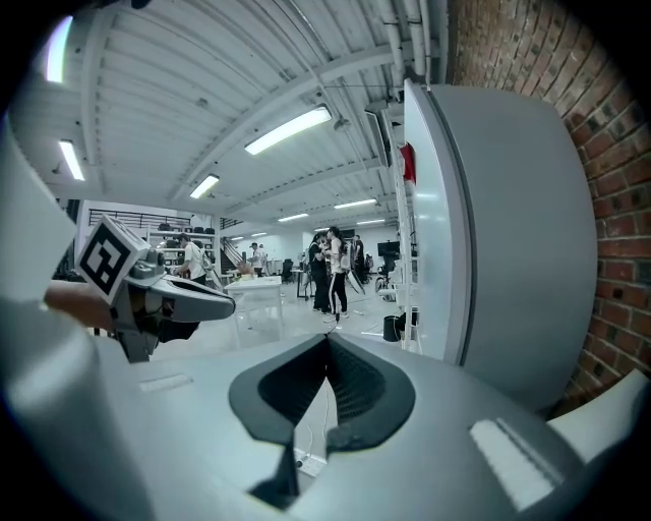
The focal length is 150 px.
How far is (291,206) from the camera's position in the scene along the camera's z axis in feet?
13.77

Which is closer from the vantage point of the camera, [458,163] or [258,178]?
[458,163]

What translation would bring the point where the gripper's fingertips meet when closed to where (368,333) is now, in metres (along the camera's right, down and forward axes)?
(0.525, 0.909, 1.721)

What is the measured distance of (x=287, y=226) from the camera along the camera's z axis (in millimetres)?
4326

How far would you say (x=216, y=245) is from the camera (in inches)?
149.13

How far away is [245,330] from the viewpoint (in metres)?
1.92

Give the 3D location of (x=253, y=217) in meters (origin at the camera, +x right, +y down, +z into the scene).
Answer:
(-2.208, -1.224, 4.198)

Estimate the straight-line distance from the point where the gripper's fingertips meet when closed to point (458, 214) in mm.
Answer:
330

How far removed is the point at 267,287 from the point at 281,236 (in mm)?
3073

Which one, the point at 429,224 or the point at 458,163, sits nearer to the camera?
the point at 458,163

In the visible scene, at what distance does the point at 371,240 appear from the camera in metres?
4.16

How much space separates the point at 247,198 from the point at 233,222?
80.9cm

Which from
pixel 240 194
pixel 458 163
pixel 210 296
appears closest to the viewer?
pixel 210 296

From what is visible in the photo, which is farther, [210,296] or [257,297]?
[257,297]

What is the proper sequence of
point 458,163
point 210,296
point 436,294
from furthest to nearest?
point 436,294, point 458,163, point 210,296

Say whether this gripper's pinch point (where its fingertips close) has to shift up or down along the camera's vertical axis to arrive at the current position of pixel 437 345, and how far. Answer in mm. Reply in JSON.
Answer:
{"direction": "down", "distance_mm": 165}

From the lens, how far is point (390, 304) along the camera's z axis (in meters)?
2.80

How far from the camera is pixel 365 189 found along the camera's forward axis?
12.699 feet

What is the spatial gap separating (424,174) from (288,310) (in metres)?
2.82

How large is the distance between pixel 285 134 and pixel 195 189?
2.22 meters

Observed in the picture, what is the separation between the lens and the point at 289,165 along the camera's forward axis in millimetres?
2691

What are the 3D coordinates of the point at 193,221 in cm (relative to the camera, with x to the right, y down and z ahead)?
(-401.0, -111.1, 364.0)

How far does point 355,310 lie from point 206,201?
4.65m

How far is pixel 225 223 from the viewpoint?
3993mm

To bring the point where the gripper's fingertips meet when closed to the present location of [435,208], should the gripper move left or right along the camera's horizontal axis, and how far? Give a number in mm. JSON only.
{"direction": "right", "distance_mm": 270}

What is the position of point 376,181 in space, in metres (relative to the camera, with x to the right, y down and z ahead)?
(1.188, -1.889, 3.443)

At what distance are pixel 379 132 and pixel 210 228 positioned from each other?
464.7 cm
